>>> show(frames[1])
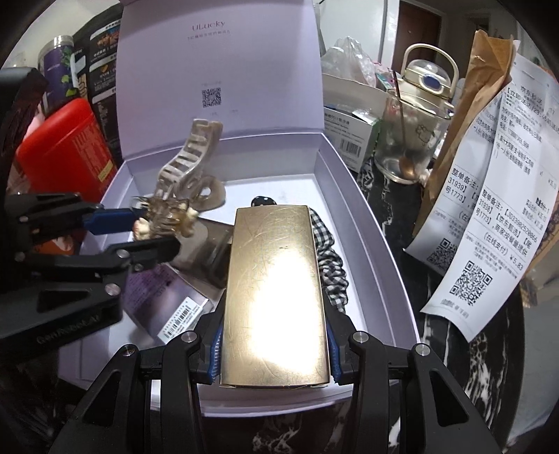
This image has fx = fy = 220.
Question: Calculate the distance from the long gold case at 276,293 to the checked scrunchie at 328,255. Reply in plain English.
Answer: The distance of the long gold case at 276,293 from the checked scrunchie at 328,255 is about 6.1 centimetres.

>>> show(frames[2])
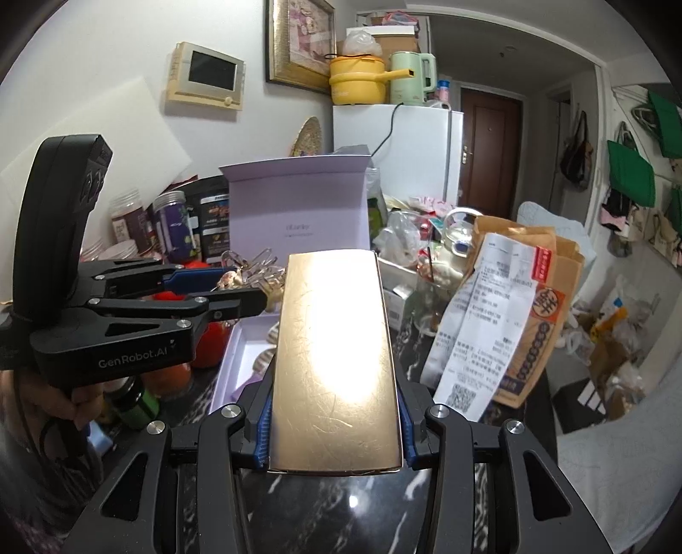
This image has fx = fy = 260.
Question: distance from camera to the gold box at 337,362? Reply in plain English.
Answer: Looking through the camera, the gold box at 337,362 is about 9.6 centimetres away.

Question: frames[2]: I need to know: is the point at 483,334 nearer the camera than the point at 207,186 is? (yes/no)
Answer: yes

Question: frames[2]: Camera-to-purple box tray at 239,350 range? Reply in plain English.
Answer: The estimated depth of the purple box tray at 239,350 from the camera is 39.6 centimetres.

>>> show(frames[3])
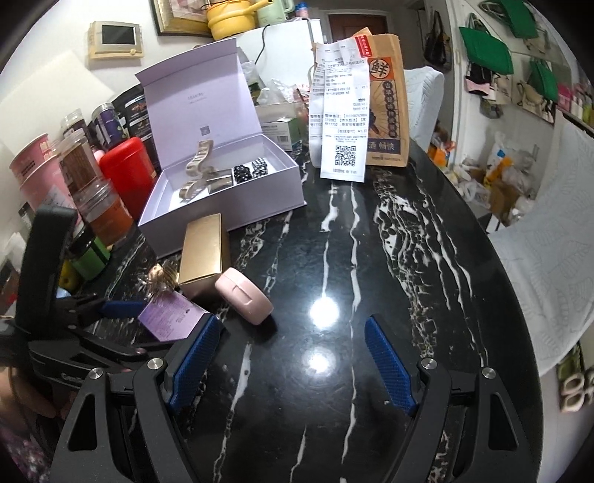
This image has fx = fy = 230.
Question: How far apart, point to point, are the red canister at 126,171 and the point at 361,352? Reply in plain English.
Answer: In the real scene, the red canister at 126,171 and the point at 361,352 are separated by 44.7 centimetres, point to point.

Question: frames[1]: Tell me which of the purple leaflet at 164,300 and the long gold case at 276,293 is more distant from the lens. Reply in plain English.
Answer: Between the purple leaflet at 164,300 and the long gold case at 276,293, the object deeper in the scene is the purple leaflet.

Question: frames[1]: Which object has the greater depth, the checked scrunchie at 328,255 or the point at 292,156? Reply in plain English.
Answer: Of the checked scrunchie at 328,255 and the point at 292,156, the more distant from the viewpoint is the point at 292,156.

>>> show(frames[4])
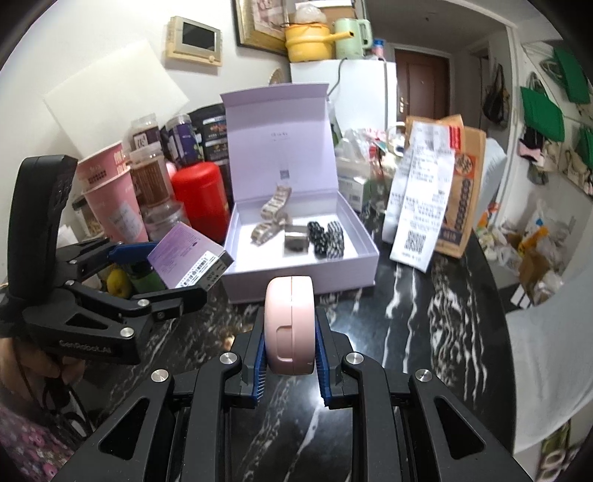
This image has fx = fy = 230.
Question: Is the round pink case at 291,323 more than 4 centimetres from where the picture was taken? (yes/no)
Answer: yes

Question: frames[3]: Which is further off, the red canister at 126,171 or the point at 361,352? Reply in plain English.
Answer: Comparing the red canister at 126,171 with the point at 361,352, the object at greater depth is the red canister at 126,171.

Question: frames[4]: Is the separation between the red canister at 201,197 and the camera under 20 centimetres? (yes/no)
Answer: no

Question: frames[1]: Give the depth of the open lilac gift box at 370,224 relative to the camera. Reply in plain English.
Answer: The camera depth at the open lilac gift box at 370,224 is 13.7 centimetres.

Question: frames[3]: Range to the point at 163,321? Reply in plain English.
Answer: The depth of the point at 163,321 is 18.7 centimetres.

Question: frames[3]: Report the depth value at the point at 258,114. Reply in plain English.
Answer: Relative to the camera, the point at 258,114 sits at a depth of 45.5 centimetres.

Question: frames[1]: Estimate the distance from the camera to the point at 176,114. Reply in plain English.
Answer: From the lens, the point at 176,114 is about 17.4 centimetres away.

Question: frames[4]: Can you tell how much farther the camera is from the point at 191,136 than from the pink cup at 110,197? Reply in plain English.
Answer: The point at 191,136 is more remote from the camera than the pink cup at 110,197 by 17.4 centimetres.

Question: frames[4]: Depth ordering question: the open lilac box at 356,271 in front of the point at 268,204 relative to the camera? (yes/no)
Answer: yes

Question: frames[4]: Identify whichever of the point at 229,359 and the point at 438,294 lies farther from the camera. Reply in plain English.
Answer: Depth comparison of the point at 229,359 and the point at 438,294: the farther is the point at 438,294.

